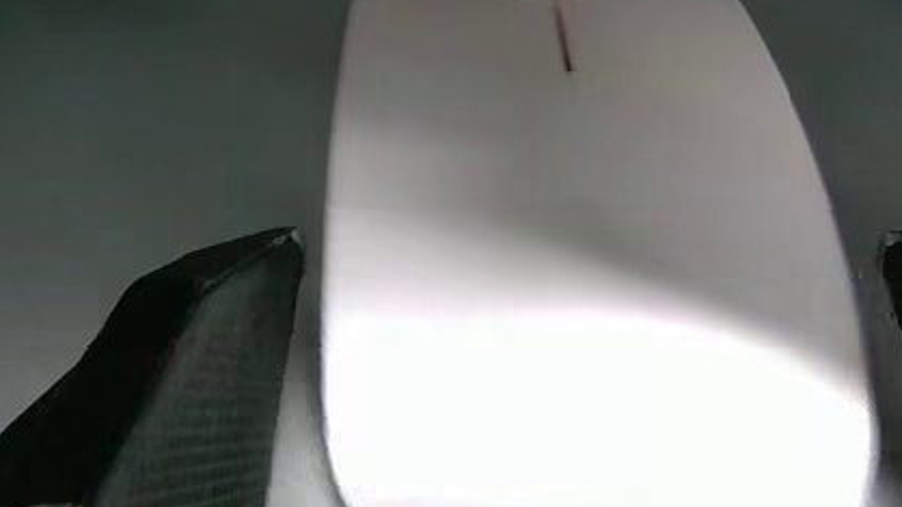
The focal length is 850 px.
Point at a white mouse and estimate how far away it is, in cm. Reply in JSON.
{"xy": [596, 380], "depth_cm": 7.6}
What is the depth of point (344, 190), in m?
0.091
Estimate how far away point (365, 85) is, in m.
0.102
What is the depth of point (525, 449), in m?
0.078
